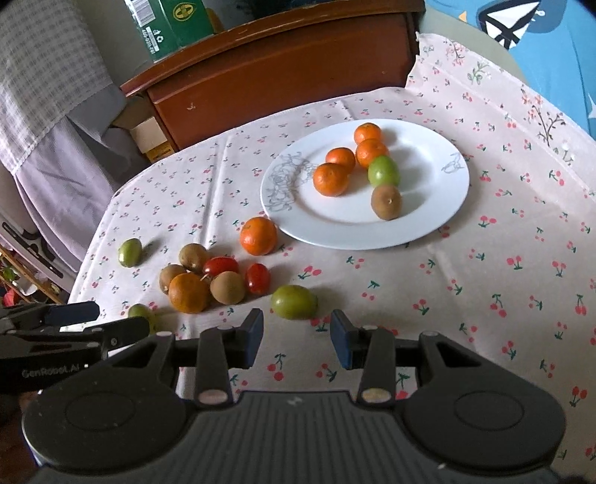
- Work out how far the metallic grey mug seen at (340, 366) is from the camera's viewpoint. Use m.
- Can't see any metallic grey mug.
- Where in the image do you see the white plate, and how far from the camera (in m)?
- (428, 179), 0.229 m
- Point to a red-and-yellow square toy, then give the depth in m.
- Not in the image.
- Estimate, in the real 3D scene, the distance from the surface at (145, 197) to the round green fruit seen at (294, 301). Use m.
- About 0.329 m.
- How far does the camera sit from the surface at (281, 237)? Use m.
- About 0.241 m.
